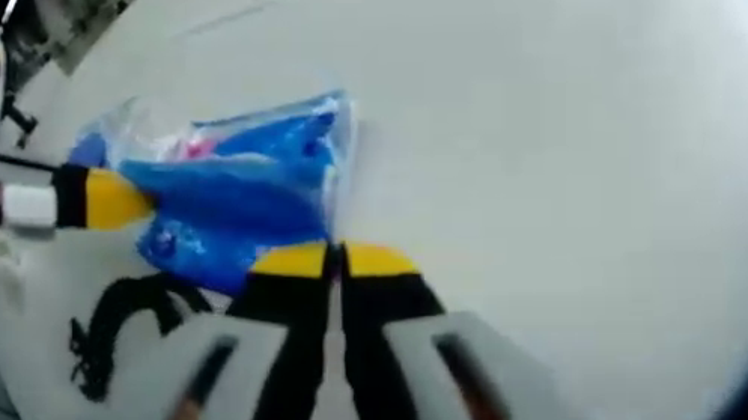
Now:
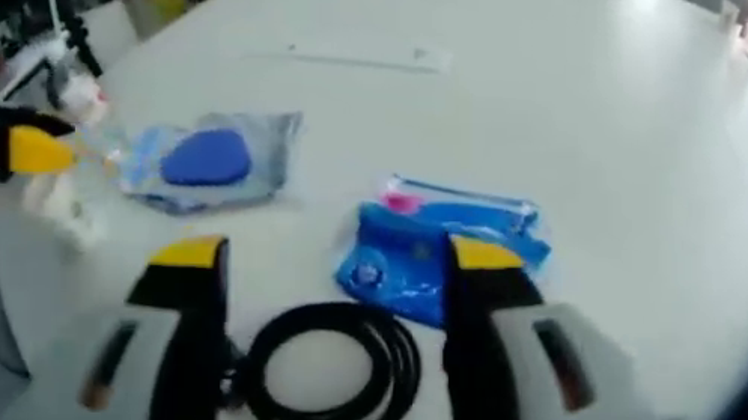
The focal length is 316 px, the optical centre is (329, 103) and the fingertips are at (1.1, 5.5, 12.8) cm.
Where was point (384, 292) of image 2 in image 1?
[179, 258]
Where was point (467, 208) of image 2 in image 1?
[258, 131]
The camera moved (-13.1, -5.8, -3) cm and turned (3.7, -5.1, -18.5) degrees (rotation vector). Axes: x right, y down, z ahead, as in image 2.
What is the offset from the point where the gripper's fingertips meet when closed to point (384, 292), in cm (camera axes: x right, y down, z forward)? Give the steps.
Same point in image 1: (179, 258)
Lens distortion: too large to triangulate
Estimated depth ≈ 17.7 cm
Right of the camera ≈ 3.6 cm
Down from the camera ≈ 12.4 cm
From the fingertips = (right, down, depth) − fingertips = (3.6, 12.4, 17.7) − (1.1, 5.5, 12.8) = (2.5, 6.9, 4.9) cm
Between the fingers? no
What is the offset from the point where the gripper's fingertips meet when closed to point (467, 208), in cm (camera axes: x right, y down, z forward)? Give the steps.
Same point in image 1: (258, 131)
Lens distortion: too large to triangulate
Estimated depth ≈ 21.3 cm
Right of the camera ≈ 10.4 cm
Down from the camera ≈ 8.0 cm
From the fingertips = (right, down, depth) − fingertips = (10.4, 8.0, 21.3) − (1.1, 5.5, 12.8) = (9.3, 2.5, 8.5) cm
Between the fingers? no
